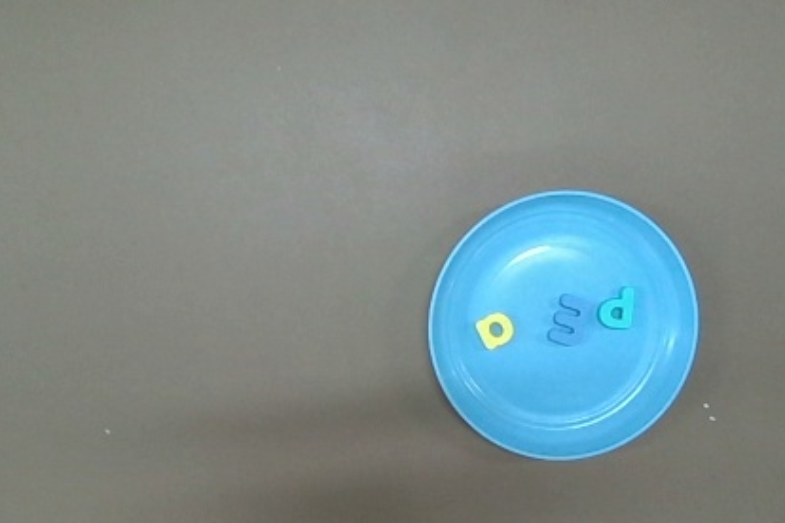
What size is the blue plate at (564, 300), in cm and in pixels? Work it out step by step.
Actual size ≈ 19.7 cm
Opposite edges: (563, 192), (563, 459)
Size in pixels = 459 - 192 = 267 px
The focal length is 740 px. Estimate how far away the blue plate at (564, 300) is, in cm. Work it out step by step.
Distance from the camera = focal length * actual size / size in pixels = 740 * 19.7 / 267 = 54.6 cm
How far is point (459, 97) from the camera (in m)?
0.54
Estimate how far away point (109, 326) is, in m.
0.55
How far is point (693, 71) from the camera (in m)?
0.54
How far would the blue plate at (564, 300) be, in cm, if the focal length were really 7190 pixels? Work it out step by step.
Distance from the camera = focal length * actual size / size in pixels = 7190 * 19.7 / 267 = 530.5 cm
